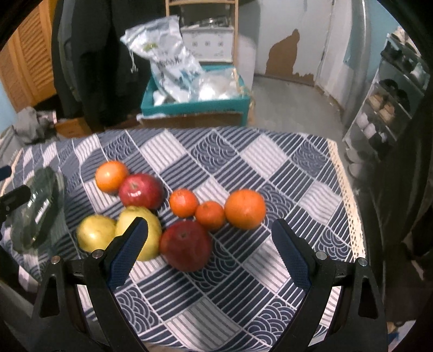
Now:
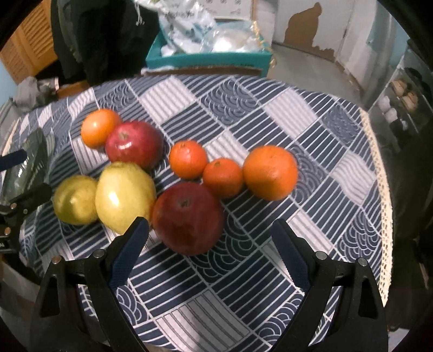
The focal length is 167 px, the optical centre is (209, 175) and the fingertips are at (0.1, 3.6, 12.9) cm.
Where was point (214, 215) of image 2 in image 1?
[205, 242]
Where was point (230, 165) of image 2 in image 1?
[214, 206]
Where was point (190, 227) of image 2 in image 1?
[188, 251]
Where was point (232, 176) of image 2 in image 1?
[216, 214]
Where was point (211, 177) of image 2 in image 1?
[201, 215]
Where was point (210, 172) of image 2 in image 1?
[200, 212]
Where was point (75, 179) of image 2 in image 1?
[96, 218]
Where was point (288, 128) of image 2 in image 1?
[261, 170]
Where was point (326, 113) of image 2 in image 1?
[295, 151]
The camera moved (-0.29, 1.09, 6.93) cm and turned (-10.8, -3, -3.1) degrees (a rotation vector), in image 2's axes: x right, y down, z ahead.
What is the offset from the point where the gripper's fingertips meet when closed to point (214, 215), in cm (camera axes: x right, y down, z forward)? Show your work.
Same point in image 1: (205, 242)
Lens distortion: small
Without the rotation = (205, 242) rotated by (10.8, 3, 3.1) degrees = (211, 208)
Parallax in y = 208 - 215 = -7 px, too small to triangulate
Estimated depth ~ 14.1 cm
Right of the camera = (x - centre x) * depth / focal length = (214 - 209) * 14.1 / 167 = 0.4 cm
Down from the camera = (y - centre y) * depth / focal length = (215 - 175) * 14.1 / 167 = 3.4 cm
Offset = (right, down, depth) - fingertips = (0.4, 3.4, 14.1) - (0.1, 3.6, 12.9) = (0.3, -0.2, 1.2) cm
Between the fingers? maybe
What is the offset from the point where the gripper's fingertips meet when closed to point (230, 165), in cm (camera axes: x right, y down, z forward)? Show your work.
Same point in image 1: (214, 206)
Lens distortion: small
Without the rotation = (214, 206) rotated by (10.8, 3, 3.1) degrees = (222, 175)
Parallax in y = 175 - 165 = 10 px
Pixels from centre = 175 - 175 = 0 px
Depth = (focal length * move down - pixels from centre * move ahead) / parallax = (167 * 1.09 - 0 * 6.93) / 10 = (182.03 - 0) / 10 = 182.03 / 10 = 18.2 cm
Right of the camera = (x - centre x) * depth / focal length = (230 - 209) * 18.2 / 167 = 2.3 cm
Down from the camera = (y - centre y) * depth / focal length = (165 - 175) * 18.2 / 167 = -1.1 cm
Offset = (right, down, depth) - fingertips = (2.3, -1.1, 18.2) - (0.1, 3.6, 12.9) = (2.2, -4.7, 5.3) cm
Between the fingers? no
